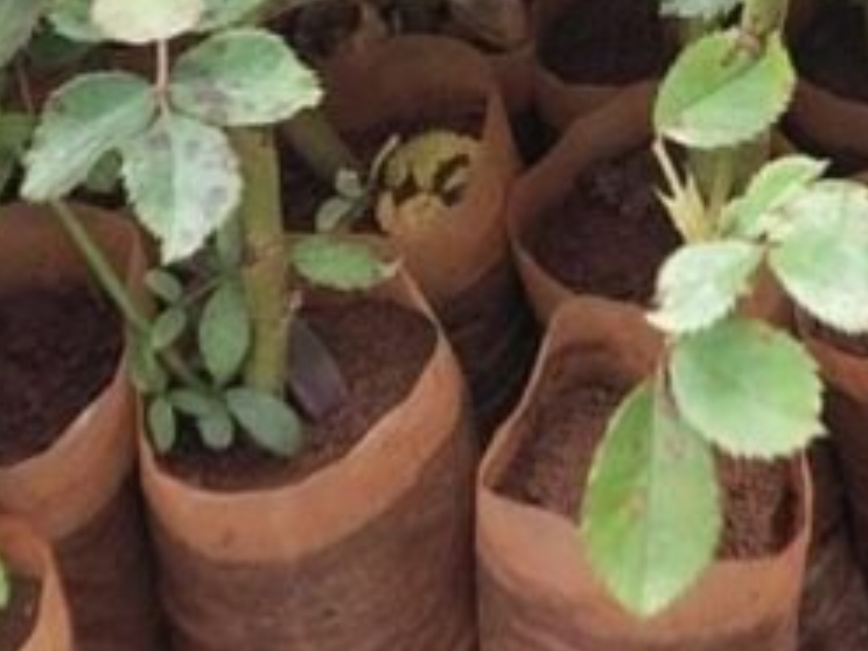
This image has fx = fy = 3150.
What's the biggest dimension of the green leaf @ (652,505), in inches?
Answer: 2 inches
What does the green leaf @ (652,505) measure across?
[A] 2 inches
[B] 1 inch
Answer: B
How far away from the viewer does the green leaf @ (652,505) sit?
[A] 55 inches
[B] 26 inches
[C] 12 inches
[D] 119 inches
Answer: B
